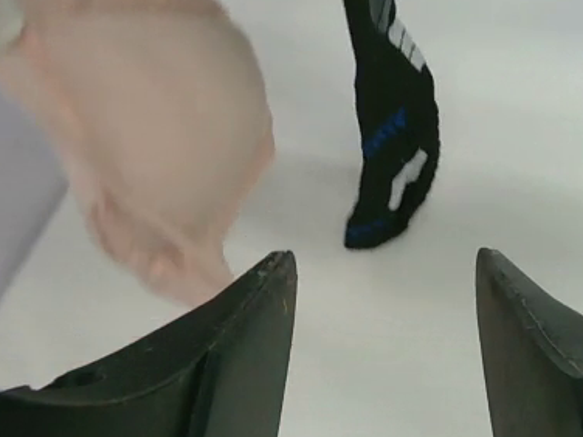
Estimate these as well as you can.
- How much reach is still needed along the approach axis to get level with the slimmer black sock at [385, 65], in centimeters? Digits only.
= 21.0
